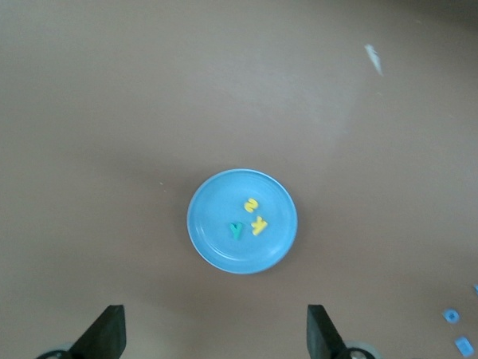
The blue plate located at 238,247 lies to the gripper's right.
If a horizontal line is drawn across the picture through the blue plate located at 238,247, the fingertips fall below it.
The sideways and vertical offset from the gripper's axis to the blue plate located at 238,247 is 1.3 centimeters right and 7.5 centimeters down.
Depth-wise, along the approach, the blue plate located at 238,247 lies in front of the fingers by 41.9 centimeters.
